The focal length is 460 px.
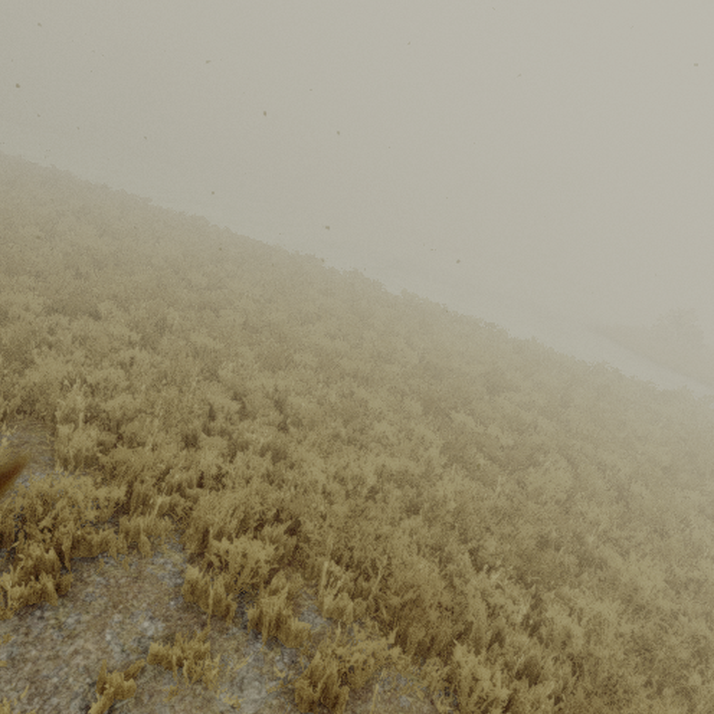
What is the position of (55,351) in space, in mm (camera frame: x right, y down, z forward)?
(-4777, -91, 7261)

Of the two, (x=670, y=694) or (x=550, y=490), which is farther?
(x=550, y=490)

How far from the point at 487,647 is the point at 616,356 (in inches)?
887

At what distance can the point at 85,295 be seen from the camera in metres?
9.54

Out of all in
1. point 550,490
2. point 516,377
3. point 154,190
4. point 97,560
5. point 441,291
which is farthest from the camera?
point 154,190

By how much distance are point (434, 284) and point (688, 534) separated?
23.0m

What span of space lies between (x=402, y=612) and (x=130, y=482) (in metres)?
3.29

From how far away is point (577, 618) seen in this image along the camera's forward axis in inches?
196

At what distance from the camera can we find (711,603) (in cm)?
583

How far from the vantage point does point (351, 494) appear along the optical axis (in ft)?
18.3

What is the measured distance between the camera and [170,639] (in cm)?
367

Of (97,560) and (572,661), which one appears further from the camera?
(572,661)

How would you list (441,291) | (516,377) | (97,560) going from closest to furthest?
(97,560)
(516,377)
(441,291)

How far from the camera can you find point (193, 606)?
13.1ft

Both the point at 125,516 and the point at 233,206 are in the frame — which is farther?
the point at 233,206

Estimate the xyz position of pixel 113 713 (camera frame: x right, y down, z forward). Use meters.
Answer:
(-1.63, 2.37, 3.11)

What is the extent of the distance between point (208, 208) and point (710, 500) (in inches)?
1300

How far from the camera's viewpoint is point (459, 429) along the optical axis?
27.6 ft

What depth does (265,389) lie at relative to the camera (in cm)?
781

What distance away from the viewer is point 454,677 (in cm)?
386
